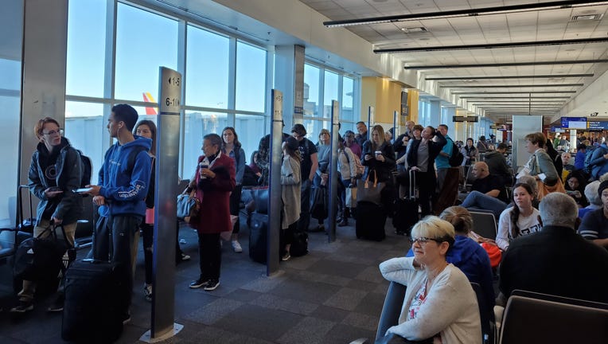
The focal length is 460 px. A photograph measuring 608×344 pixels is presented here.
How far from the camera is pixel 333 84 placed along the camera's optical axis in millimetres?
14000

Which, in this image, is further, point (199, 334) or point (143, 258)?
point (143, 258)

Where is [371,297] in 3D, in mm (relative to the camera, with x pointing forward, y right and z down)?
(4000, 589, 1098)

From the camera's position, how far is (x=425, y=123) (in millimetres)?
23531

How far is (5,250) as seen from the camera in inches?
143

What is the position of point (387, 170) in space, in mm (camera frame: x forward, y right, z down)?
(6430, 1171, -28)

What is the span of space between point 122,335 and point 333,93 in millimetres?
11777

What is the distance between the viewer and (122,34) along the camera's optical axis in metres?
6.70

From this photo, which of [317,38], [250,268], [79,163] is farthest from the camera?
[317,38]

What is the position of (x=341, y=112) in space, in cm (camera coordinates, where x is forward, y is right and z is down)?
(1477, 122, -192)

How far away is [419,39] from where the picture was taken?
1210cm

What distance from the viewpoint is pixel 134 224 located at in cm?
328

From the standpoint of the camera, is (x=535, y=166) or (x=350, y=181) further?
(x=350, y=181)

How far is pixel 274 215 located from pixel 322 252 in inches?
51.7

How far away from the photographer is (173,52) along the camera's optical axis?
7695 millimetres

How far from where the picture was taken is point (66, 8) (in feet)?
17.6

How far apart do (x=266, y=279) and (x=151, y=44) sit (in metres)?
4.66

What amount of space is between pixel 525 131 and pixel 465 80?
28.6ft

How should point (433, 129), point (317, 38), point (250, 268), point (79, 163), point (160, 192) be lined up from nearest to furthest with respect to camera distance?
point (160, 192) < point (79, 163) < point (250, 268) < point (433, 129) < point (317, 38)

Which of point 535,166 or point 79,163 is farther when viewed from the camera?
point 535,166

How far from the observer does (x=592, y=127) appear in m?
25.9

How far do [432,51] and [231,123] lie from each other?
23.1 feet

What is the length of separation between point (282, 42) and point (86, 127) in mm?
4724
